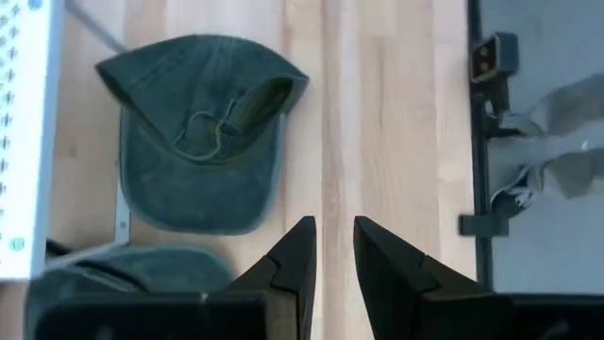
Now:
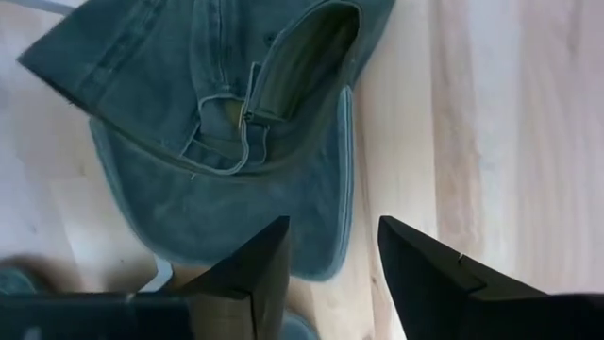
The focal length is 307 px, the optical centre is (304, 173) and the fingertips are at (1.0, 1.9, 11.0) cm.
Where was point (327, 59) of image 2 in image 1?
[271, 107]
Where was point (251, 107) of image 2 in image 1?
[227, 121]
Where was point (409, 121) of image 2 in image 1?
[309, 144]
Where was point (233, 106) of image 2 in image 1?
[211, 121]
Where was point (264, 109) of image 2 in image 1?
[235, 124]
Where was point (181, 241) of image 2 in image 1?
[152, 204]
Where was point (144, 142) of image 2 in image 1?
[157, 129]
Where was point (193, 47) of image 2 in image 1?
[201, 84]
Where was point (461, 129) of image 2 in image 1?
[335, 152]
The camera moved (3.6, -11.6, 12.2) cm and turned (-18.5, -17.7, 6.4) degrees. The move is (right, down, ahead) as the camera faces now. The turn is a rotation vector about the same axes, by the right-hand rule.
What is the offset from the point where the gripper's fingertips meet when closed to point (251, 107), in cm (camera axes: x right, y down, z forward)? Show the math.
Match in image 1: (227, 121)
Lens distortion: small
Corrected for the turn = (227, 121) rotated by (18.5, 17.7, -6.4) degrees = (309, 17)
Shift in y = 17 - 107 = -90 px
Pixels from centre = 17 - 173 = -156 px
Depth = (focal length × move down - pixels from centre × move ahead) / shift = (307 × (-11.6) - (-156) × 12.2) / (-90) = (-3561.2 - (-1903.2)) / (-90) = -1658 / (-90) = 18.4 cm
Right of the camera = (x - centre x) × depth / focal length = (251 - 304) × 18.4 / 307 = -3.2 cm
Down from the camera = (y - centre y) × depth / focal length = (107 - 173) × 18.4 / 307 = -4.0 cm
From the fingertips = (right, down, depth) - fingertips = (-3.2, -4.0, 18.4) - (1.0, 1.9, 11.0) = (-4.2, -5.9, 7.4) cm
If I closed now, would that point be between the fingertips? no
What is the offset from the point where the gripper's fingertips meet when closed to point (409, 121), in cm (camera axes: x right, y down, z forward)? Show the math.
Match in image 1: (309, 144)
Lens distortion: small
Corrected for the turn = (309, 144) rotated by (18.5, 17.7, -6.4) degrees = (403, 25)
Shift in y = 25 - 121 = -96 px
Pixels from centre = 25 - 173 = -148 px
Depth = (focal length × move down - pixels from centre × move ahead) / shift = (307 × (-11.6) - (-148) × 12.2) / (-96) = (-3561.2 - (-1805.6)) / (-96) = -1755.6 / (-96) = 18.3 cm
Right of the camera = (x - centre x) × depth / focal length = (409 - 304) × 18.3 / 307 = 6.3 cm
Down from the camera = (y - centre y) × depth / focal length = (121 - 173) × 18.3 / 307 = -3.1 cm
From the fingertips = (right, down, depth) - fingertips = (6.3, -3.1, 18.3) - (1.0, 1.9, 11.0) = (5.3, -5.0, 7.3) cm
If I closed now, would that point be between the fingertips? no
